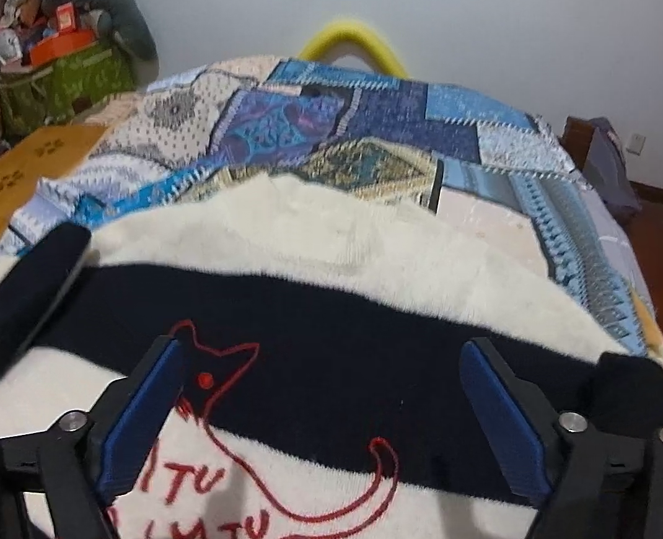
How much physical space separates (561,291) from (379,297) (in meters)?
0.123

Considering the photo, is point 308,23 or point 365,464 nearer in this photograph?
point 365,464

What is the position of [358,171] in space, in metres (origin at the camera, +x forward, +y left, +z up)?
(0.347, -0.025, 0.091)

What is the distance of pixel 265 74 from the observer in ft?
2.192

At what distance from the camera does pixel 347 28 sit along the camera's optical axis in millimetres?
1182

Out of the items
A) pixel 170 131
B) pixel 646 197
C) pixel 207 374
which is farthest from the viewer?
pixel 646 197

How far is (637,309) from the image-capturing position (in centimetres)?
23.1

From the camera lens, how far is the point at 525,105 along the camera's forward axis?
1.256 metres

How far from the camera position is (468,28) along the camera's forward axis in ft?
3.634

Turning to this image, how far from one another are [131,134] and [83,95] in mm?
967

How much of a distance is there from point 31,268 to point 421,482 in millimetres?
295

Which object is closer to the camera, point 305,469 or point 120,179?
point 305,469

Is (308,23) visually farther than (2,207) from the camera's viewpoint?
Yes

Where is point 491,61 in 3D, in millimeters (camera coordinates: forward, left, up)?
(1174, -601, 755)

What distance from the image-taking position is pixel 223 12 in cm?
121.1

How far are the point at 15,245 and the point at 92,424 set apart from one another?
46.7 centimetres

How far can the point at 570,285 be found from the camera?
23.9cm

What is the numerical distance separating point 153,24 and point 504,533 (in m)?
1.829

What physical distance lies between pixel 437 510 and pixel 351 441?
0.184 feet

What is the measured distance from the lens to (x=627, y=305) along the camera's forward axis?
8.94 inches

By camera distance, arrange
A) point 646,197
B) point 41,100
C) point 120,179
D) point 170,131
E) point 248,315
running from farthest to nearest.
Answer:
point 646,197
point 41,100
point 170,131
point 120,179
point 248,315

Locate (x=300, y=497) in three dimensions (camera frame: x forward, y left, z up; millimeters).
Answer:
(155, 14, -106)

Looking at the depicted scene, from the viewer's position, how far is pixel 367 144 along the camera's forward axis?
1.301ft
